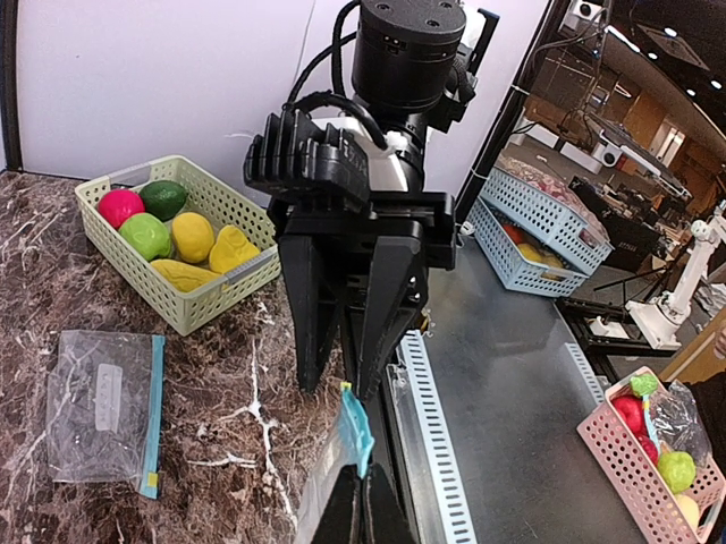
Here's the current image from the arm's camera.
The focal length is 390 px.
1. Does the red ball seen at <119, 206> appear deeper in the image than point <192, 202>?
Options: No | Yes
No
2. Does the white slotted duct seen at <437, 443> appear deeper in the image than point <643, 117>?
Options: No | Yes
No
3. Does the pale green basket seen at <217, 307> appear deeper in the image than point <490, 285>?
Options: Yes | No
No
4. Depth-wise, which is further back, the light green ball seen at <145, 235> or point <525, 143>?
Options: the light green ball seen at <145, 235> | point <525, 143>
point <525, 143>
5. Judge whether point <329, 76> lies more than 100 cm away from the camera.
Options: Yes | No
No
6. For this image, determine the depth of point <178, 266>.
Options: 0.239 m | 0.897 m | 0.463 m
0.463 m
